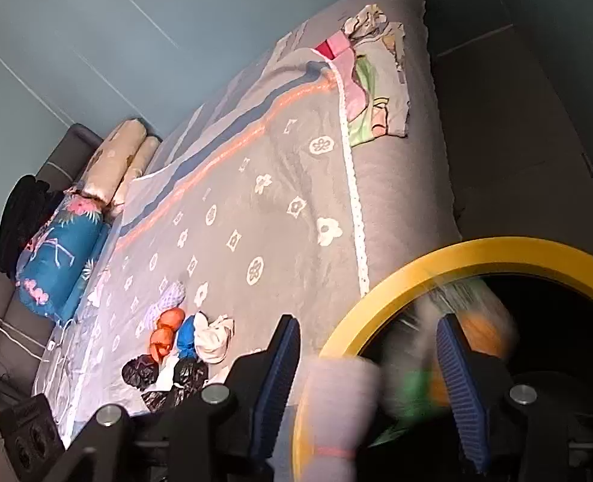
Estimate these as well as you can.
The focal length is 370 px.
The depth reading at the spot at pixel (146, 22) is 166.2 centimeters.
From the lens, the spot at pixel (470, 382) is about 7.9 centimeters away.
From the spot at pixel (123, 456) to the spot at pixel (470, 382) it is 8.3 centimeters.
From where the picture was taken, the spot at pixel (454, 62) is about 138.5 centimeters away.
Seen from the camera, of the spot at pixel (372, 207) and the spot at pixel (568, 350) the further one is the spot at pixel (372, 207).
